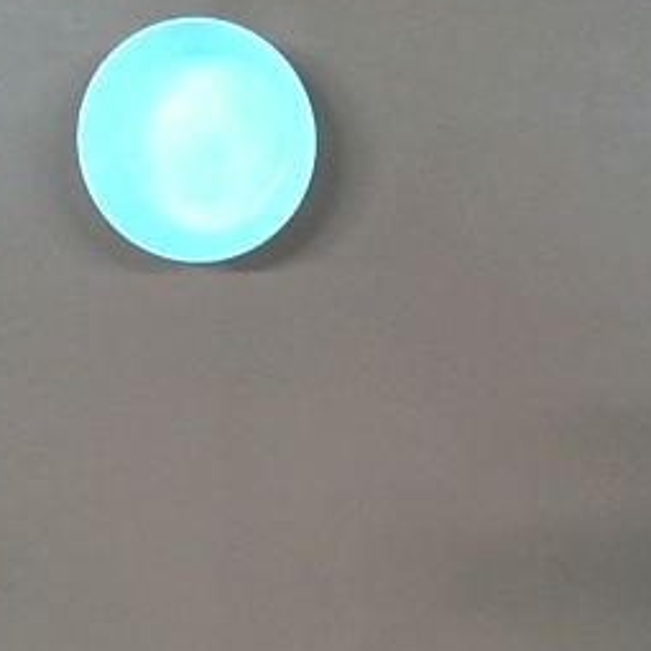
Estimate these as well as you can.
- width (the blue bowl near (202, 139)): 12.2 centimeters
